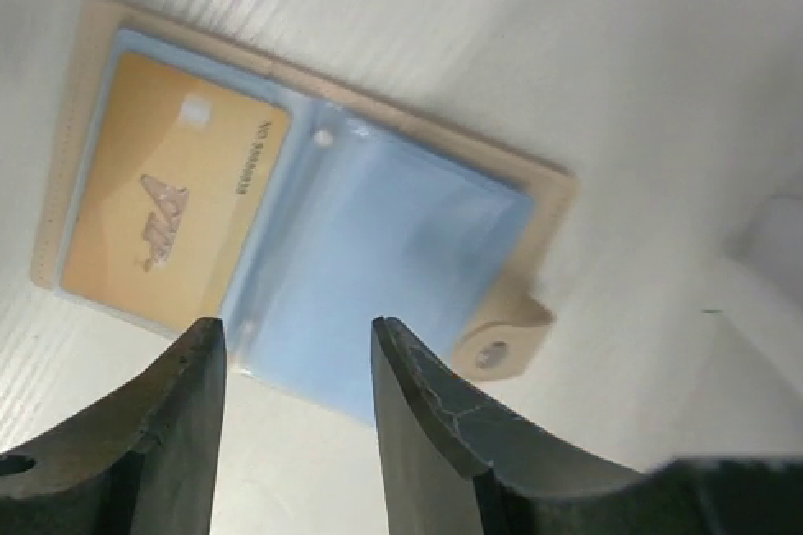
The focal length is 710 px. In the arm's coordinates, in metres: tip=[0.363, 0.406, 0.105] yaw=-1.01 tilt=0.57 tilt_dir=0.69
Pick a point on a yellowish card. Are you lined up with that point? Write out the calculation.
Yellowish card: pixel (183, 161)
Spot straight below the gripper: (321, 220)
Gap right in the picture: about -0.043 m
Gap up in the picture: about 0.020 m
Picture right, in the arm's axes = (cos(yaw), sin(yaw)) = (cos(-1.01), sin(-1.01)) = (0.532, -0.847)
Picture up, in the arm's axes = (-sin(yaw), cos(yaw)) = (0.847, 0.532)
Move = gap right * picture right + gap up * picture up = -0.043 * (0.532, -0.847) + 0.020 * (0.847, 0.532) = (-0.006, 0.047) m
Target = tip + move = (0.363, 0.406) + (-0.006, 0.047) = (0.357, 0.453) m
Distance to move = sqrt((-0.006)^2 + 0.047^2) = 0.047 m
Lined up (within 0.02 m)? 0.047 >= 0.02, so no
